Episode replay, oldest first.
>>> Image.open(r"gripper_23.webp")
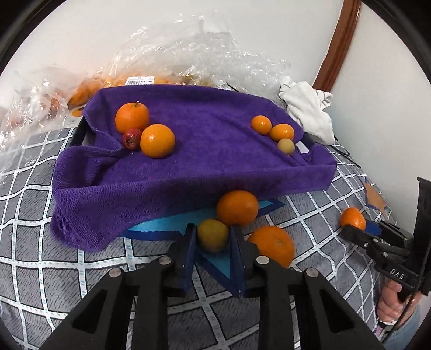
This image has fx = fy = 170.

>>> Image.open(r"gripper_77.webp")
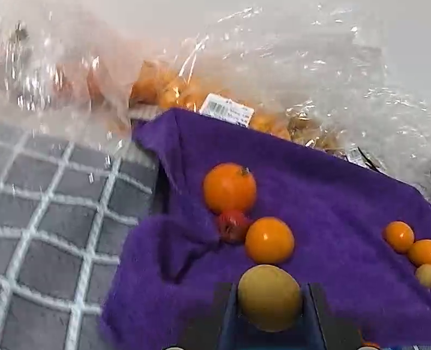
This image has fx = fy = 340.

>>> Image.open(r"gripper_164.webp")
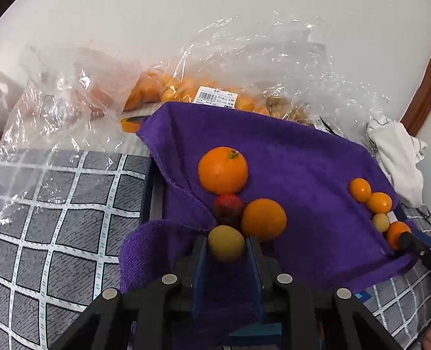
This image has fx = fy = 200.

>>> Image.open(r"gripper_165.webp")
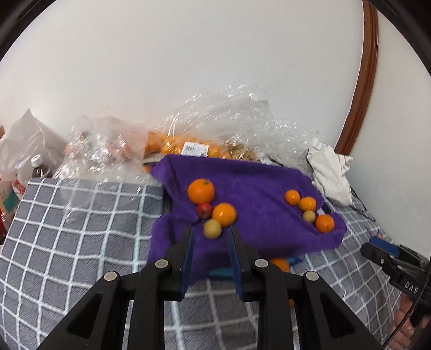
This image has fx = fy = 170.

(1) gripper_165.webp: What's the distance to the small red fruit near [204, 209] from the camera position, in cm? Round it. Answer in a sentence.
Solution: Its depth is about 24 cm.
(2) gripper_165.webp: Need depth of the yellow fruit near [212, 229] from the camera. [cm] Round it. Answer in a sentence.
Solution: The depth is 21 cm.
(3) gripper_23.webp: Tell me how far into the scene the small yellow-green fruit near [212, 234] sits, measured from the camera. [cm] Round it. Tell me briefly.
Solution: Roughly 11 cm.
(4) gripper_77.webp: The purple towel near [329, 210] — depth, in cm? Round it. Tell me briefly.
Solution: Depth: 33 cm.
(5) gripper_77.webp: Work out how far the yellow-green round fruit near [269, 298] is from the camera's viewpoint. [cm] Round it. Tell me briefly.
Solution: Approximately 11 cm.
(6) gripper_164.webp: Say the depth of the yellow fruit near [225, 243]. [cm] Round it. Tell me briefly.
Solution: 11 cm from the camera.
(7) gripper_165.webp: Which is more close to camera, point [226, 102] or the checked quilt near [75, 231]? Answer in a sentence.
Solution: The checked quilt near [75, 231] is nearer the lens.
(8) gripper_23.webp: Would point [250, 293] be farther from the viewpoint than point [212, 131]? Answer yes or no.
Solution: no
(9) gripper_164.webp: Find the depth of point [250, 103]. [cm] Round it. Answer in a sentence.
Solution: It's about 29 cm away.
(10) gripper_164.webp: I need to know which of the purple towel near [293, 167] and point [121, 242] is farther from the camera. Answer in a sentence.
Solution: That's the purple towel near [293, 167].
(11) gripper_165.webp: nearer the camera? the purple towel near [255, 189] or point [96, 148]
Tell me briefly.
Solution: Closer: point [96, 148]
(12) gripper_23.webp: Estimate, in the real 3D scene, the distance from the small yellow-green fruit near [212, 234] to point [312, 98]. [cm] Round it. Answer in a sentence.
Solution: It comes to 39 cm.
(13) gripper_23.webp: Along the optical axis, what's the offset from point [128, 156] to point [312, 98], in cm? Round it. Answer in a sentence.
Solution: Point [312, 98] is farther by 15 cm.
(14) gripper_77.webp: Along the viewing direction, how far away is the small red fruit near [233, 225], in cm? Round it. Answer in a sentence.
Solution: The camera is 24 cm from the small red fruit near [233, 225].
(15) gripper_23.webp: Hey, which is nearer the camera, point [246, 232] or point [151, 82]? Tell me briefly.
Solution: Looks like point [246, 232].
